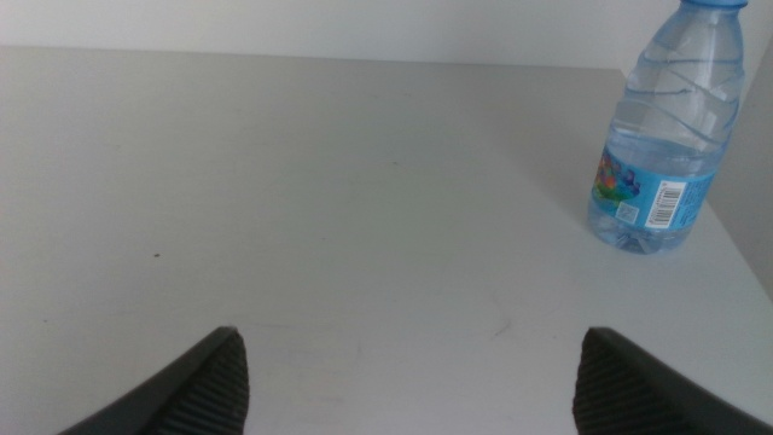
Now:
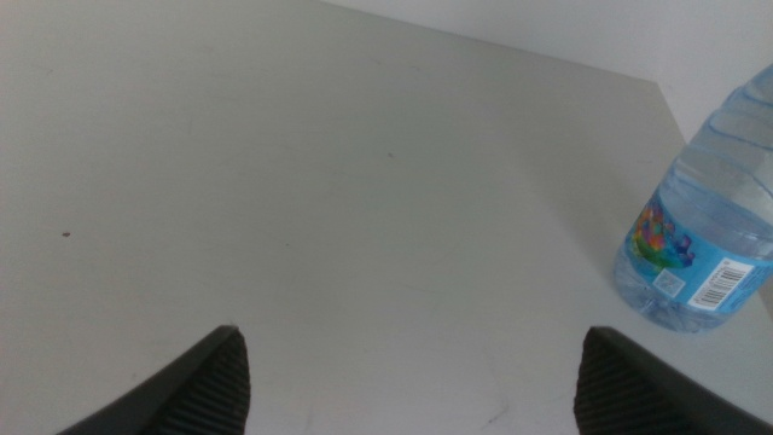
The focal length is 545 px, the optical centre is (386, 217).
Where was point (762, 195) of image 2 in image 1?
[679, 126]
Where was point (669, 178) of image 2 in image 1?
[612, 133]
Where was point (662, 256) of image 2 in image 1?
[617, 192]
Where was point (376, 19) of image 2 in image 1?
[367, 61]
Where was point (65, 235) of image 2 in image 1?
[156, 255]
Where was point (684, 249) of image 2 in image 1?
[630, 181]
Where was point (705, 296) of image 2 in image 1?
[657, 216]
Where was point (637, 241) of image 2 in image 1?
[598, 186]
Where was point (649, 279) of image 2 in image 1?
[612, 214]
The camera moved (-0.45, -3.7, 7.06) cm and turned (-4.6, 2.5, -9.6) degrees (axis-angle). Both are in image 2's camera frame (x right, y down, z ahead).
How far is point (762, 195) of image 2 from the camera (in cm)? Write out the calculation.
Match in image 1: (679, 126)
Lens distortion: small
With the camera's turn undone = (679, 126) rotated by (4.6, -2.5, 9.6) degrees = (667, 131)
Shift in x = 667 - 762 = -95 px
Pixels from centre = 667 - 386 = 281 px
Depth = (focal length * move right - pixels from centre * move ahead) / shift = (545 * (-0.45) - 281 * 7.06) / (-95) = (-245.25 - 1983.86) / (-95) = -2229.11 / (-95) = 23.5 cm
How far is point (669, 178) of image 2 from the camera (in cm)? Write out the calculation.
Match in image 1: (612, 133)
Lens distortion: small
With the camera's turn undone = (612, 133) rotated by (4.6, -2.5, 9.6) degrees = (602, 127)
Shift in x = 602 - 669 = -67 px
Pixels from centre = 602 - 386 = 216 px
Depth = (focal length * move right - pixels from centre * move ahead) / shift = (545 * (-0.45) - 216 * 7.06) / (-67) = (-245.25 - 1524.96) / (-67) = -1770.21 / (-67) = 26.4 cm
